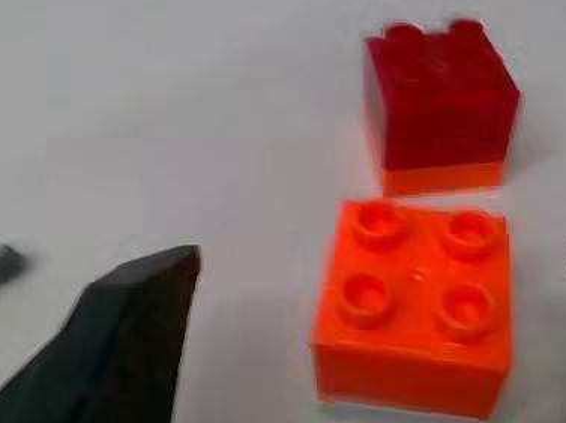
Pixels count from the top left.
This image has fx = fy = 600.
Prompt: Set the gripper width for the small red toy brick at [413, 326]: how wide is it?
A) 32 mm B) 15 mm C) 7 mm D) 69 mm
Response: A

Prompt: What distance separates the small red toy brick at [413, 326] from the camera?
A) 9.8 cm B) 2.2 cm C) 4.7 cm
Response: A

